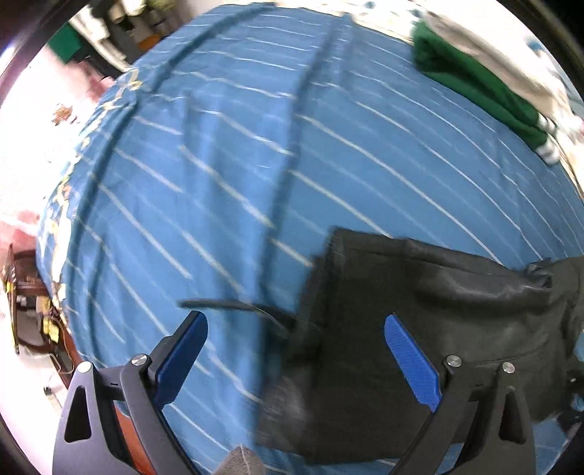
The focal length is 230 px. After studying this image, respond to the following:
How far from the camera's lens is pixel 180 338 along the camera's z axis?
0.081 meters

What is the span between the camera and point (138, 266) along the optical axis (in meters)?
0.245

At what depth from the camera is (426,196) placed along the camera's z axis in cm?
21.9

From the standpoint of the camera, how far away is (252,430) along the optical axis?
6.94 inches

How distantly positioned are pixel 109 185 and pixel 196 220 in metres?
0.225

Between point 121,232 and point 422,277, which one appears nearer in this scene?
point 422,277

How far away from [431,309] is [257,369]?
17.5 centimetres

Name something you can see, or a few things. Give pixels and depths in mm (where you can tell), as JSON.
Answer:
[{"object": "black leather jacket", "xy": [420, 329]}, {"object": "blue striped sheet", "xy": [237, 164], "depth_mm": 258}, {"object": "green garment", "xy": [475, 77]}]

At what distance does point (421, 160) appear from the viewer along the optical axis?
22.9cm

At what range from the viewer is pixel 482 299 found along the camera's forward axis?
159 mm

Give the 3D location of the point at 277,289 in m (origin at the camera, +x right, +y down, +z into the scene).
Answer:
(-0.015, 0.040, 0.217)

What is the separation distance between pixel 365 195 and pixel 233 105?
244 mm

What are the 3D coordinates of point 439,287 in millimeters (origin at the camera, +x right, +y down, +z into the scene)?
(136, 36, 175)

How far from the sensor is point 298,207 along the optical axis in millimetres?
235

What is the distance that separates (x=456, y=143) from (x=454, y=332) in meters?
0.248

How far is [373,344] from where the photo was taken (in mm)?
174
